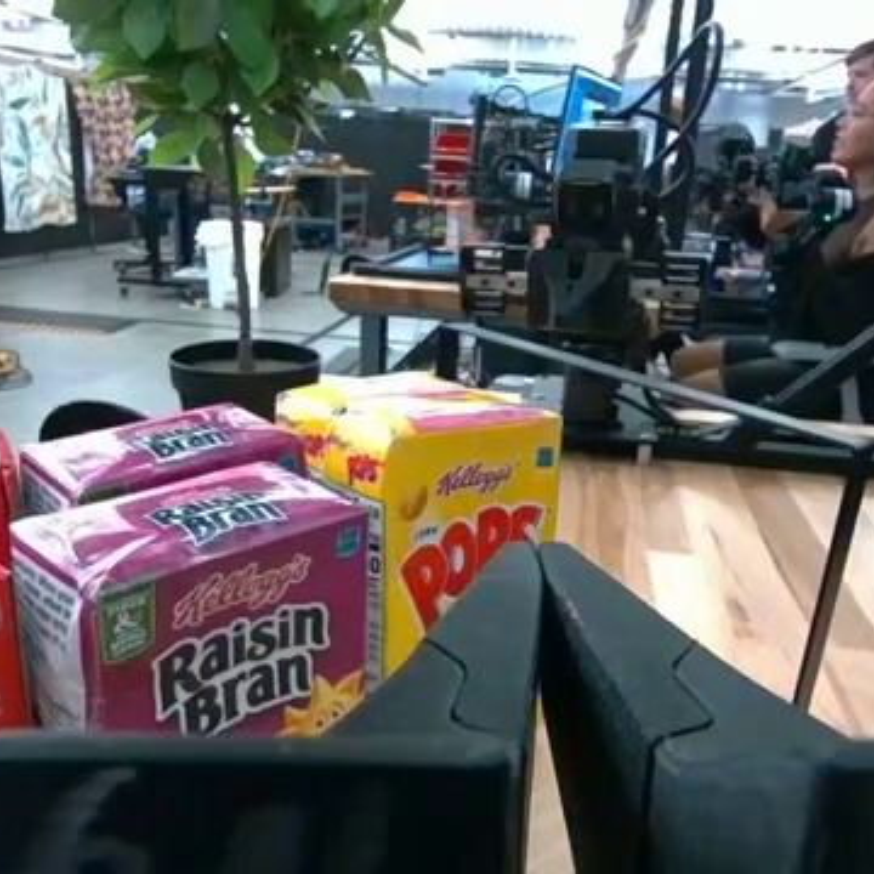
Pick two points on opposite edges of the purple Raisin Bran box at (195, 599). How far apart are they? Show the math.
Real span ≈ 8.2 cm
Edges: (18, 599), (365, 599)
Span in pixels = 365 − 18 = 347 px
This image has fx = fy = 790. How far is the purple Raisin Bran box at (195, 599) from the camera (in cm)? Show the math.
Distance from the camera = focal length × real span / span in pixels = 790 × 8.2 / 347 = 18.7 cm
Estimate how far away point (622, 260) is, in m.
0.56
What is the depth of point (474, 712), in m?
0.06
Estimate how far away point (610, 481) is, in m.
0.71
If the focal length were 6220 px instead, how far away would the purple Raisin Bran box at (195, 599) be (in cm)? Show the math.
Distance from the camera = focal length × real span / span in pixels = 6220 × 8.2 / 347 = 147.0 cm
